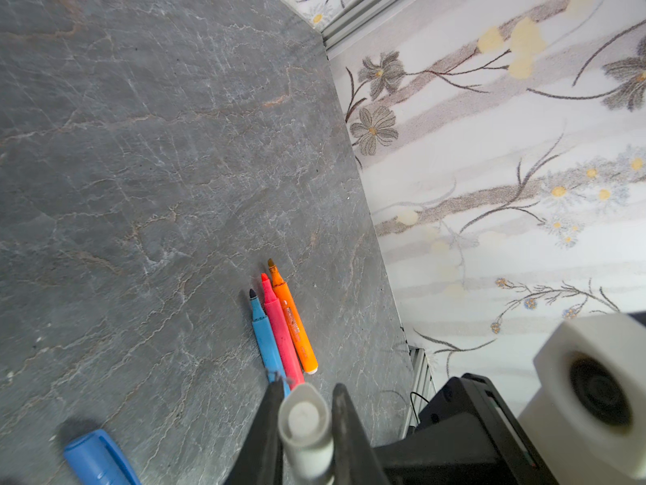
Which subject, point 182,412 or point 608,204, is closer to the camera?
point 182,412

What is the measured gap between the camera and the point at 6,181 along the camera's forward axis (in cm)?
12.2

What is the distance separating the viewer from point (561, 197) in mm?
516

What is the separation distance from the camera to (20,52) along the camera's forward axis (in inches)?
5.36

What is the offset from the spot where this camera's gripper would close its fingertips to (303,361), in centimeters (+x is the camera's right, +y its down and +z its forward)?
(-1.4, 6.3, 17.7)

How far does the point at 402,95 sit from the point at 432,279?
387mm

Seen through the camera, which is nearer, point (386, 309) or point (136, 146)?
point (136, 146)

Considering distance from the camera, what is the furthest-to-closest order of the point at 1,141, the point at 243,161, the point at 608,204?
the point at 608,204, the point at 243,161, the point at 1,141

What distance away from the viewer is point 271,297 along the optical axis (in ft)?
0.82

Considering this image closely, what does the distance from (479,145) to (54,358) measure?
0.65 m

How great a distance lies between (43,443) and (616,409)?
224mm

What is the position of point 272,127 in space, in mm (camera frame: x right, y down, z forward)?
(-63, -133, 330)

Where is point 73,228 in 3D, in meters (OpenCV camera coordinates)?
(-0.139, -0.007, 0.141)

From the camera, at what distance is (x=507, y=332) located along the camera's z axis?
612mm

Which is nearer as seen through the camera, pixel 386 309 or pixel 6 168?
pixel 6 168

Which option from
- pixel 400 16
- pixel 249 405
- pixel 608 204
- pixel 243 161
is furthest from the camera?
pixel 400 16

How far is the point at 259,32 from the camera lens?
0.34m

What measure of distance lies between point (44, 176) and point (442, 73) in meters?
0.62

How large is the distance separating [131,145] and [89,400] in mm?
147

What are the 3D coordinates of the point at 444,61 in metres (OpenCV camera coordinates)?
(0.232, -0.328, 0.537)

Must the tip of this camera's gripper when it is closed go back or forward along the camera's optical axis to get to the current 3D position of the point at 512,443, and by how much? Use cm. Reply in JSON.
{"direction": "forward", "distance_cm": 3.0}

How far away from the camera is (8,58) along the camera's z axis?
5.16 inches

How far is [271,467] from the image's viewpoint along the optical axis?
0.06m

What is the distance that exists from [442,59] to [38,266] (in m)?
0.65

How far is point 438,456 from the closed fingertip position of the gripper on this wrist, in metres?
0.07

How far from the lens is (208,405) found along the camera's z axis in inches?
7.45

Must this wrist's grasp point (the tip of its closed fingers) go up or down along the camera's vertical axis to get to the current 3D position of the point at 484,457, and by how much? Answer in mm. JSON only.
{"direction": "down", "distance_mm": 34}
